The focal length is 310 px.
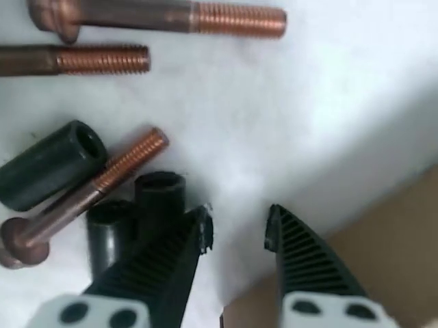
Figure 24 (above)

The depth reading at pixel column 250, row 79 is 10 cm.
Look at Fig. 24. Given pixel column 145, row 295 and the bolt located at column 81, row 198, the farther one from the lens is the bolt located at column 81, row 198.
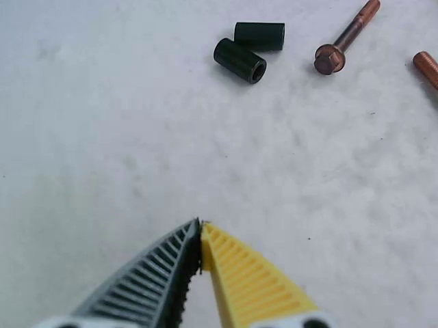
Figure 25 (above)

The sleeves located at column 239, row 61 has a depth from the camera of 20 cm.
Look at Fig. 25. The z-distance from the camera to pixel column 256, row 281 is 10 cm.
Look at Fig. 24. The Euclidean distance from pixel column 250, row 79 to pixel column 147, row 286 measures 7 cm.
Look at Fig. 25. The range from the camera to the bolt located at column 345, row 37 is 19 cm.
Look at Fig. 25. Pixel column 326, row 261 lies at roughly 15 cm from the camera.
